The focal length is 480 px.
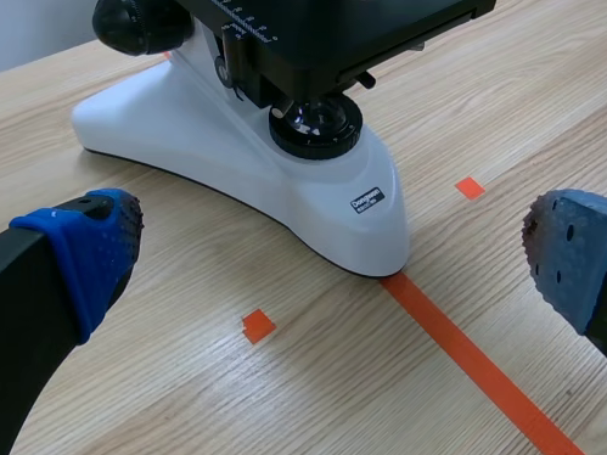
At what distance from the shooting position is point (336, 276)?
1.143 feet

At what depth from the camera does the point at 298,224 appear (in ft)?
1.10

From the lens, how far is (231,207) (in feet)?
1.26

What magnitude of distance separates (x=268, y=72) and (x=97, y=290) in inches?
5.99

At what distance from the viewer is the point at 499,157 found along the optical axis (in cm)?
42.8

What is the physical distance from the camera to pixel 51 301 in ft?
0.28

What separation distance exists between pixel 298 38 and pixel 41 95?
0.37 m

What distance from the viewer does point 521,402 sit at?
0.982 ft

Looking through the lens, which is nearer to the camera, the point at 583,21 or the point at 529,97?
the point at 529,97

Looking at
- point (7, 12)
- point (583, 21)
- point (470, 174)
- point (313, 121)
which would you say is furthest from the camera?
point (7, 12)

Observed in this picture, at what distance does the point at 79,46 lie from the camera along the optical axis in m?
0.52

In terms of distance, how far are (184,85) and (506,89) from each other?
32.4 centimetres

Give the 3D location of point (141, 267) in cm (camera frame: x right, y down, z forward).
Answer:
(-11.9, 2.9, 35.0)

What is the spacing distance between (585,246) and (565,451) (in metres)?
0.25

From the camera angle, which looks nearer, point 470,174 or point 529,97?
point 470,174

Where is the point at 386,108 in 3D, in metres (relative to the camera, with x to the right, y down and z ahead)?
(0.081, -0.116, 0.466)

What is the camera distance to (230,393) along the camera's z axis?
0.30 meters

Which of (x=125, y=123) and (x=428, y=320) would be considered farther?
(x=125, y=123)

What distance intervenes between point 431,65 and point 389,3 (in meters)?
0.30

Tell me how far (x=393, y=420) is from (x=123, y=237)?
0.777 ft

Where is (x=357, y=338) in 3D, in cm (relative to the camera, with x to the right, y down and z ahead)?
(3.5, 7.4, 32.1)

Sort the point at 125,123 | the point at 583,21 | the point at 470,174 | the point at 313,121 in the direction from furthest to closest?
the point at 583,21 → the point at 470,174 → the point at 125,123 → the point at 313,121

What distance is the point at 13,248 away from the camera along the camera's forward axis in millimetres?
79
